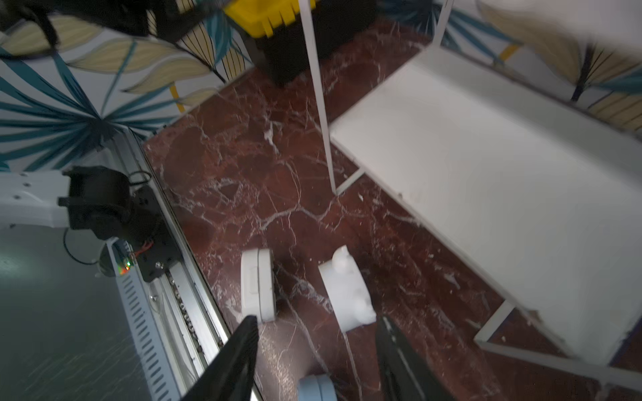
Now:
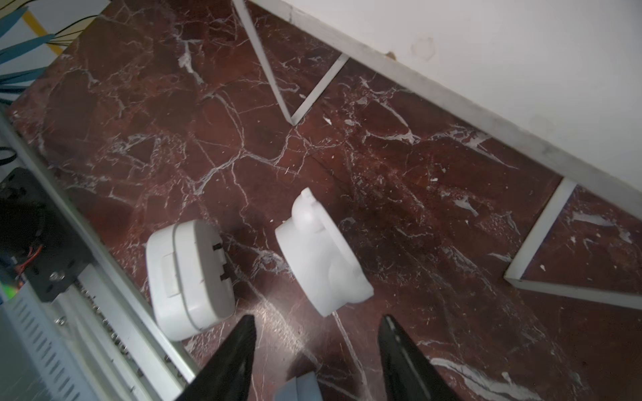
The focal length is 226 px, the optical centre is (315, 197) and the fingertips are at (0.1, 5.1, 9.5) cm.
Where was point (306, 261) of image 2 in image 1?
[338, 292]
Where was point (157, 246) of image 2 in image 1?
[248, 260]
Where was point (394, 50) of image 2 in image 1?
[402, 193]
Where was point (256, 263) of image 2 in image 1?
[295, 288]
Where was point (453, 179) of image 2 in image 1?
[444, 258]
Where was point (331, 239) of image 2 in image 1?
[357, 281]
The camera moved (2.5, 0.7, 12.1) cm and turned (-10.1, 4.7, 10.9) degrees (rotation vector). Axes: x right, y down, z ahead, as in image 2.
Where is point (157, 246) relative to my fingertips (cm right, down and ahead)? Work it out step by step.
Match in image 1: (248, 260)
Lens distortion: small
With the camera's turn undone = (248, 260) rotated by (10.1, -4.7, -10.9) degrees = (240, 233)
Parallax in x = 240 - 157 = 83 px
Pixels from centre = 240 - 315 = -75 px
Depth = (focal length · move right - pixels from centre · move ahead) / parallax = (226 · 2.5 - (-75) · 12.1) / 83 = (565 - (-907.5)) / 83 = 1472.5 / 83 = 17.7 cm
Right of the camera ≈ -12.3 cm
Down from the camera ≈ 3.6 cm
Offset = (right, down, depth) - fingertips = (-12.3, 3.6, 17.7) - (0.1, 5.1, 9.5) = (-12.4, -1.5, 8.2) cm
If I closed now, would that point be between the fingertips? no
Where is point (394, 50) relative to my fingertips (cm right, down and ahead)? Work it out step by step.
Match in image 1: (402, 193)
Lens distortion: small, but non-square pixels can throw off triangulation
Depth by eye ≈ 10.9 cm
Right of the camera ≈ 3.8 cm
Down from the camera ≈ -6.6 cm
Offset = (right, down, depth) - fingertips = (3.8, -6.6, 10.9) - (0.1, 5.1, 9.5) = (3.7, -11.7, 1.4) cm
If I closed now, would that point be between the fingertips? no
